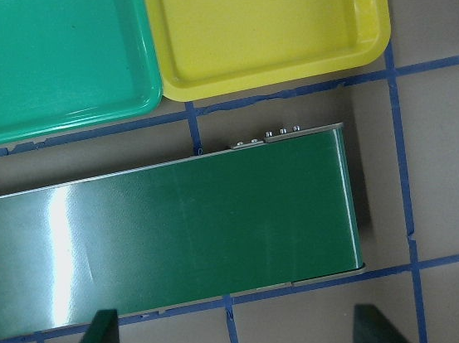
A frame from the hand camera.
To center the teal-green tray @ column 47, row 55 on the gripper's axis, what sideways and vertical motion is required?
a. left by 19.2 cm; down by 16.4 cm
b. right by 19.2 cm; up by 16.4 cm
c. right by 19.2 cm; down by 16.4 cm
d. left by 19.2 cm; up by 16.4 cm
d
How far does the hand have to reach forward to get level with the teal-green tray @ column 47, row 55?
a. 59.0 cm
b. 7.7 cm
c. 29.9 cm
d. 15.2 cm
c
